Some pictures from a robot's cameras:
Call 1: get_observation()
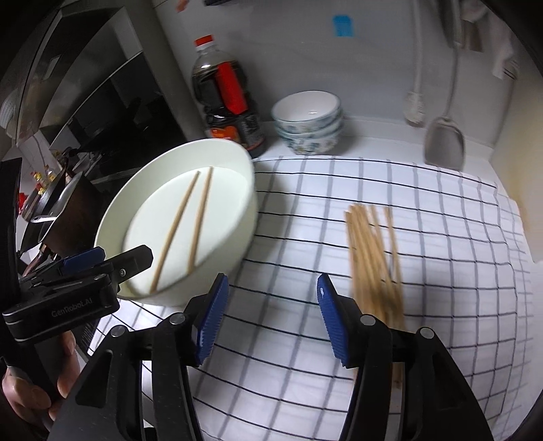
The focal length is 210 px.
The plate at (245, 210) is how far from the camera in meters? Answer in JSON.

{"result_m": 0.217}

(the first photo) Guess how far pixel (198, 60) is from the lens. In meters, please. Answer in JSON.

{"result_m": 0.247}

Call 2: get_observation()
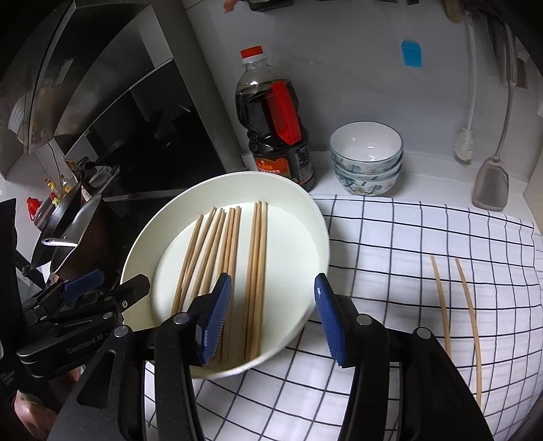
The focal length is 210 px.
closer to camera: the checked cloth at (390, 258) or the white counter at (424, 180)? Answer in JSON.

{"result": "checked cloth"}

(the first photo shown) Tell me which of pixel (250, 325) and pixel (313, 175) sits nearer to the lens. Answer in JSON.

{"result": "pixel (250, 325)"}

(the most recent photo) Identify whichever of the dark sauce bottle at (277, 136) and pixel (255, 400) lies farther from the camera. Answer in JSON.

{"result": "dark sauce bottle at (277, 136)"}

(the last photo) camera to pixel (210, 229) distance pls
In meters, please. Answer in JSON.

{"result_m": 0.333}

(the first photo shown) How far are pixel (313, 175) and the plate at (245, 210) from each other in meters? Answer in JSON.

{"result_m": 0.150}

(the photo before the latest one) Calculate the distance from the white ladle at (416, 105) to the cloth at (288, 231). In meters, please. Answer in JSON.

{"result_m": 0.340}

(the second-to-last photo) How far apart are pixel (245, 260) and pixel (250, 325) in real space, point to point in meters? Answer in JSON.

{"result_m": 0.088}

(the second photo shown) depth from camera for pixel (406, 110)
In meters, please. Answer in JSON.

{"result_m": 0.259}

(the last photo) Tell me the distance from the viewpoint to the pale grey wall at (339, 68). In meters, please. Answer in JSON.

{"result_m": 0.247}

